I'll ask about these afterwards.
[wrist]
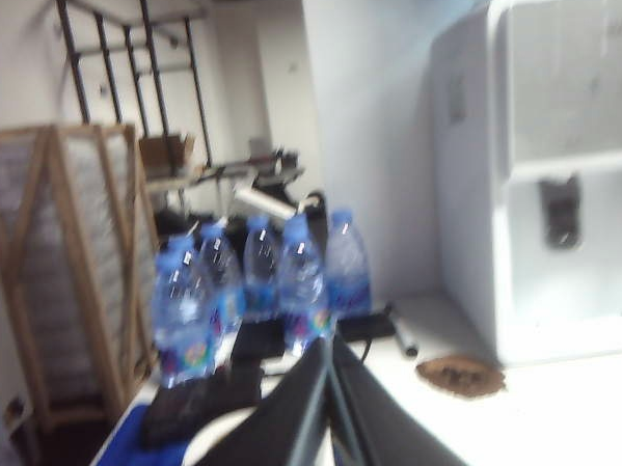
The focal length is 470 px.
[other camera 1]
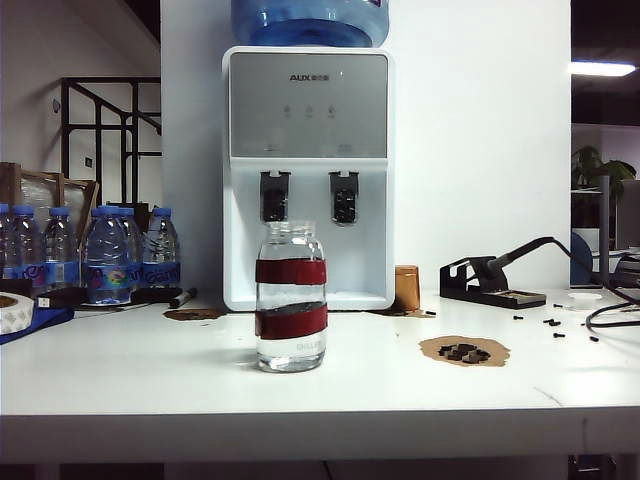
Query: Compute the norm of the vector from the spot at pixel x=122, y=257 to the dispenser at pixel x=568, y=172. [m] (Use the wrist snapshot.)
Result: The 3D distance between the spot at pixel x=122, y=257 and the dispenser at pixel x=568, y=172 comes to 2.22 m.
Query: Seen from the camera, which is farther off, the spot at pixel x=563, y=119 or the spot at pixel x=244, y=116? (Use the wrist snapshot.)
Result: Comparing the spot at pixel x=244, y=116 and the spot at pixel x=563, y=119, the more distant object is the spot at pixel x=244, y=116.
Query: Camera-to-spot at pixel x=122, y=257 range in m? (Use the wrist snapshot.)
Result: The camera is separated from the spot at pixel x=122, y=257 by 2.33 m.
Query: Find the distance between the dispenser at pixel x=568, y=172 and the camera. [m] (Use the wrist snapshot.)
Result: The dispenser at pixel x=568, y=172 sits 0.46 m from the camera.
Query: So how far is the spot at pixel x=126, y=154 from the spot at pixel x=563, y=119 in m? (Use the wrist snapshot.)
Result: From the spot at pixel x=126, y=154 to the spot at pixel x=563, y=119 it is 2.52 m.
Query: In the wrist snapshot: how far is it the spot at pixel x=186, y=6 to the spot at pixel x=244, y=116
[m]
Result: The spot at pixel x=186, y=6 and the spot at pixel x=244, y=116 sit about 1.30 m from each other.
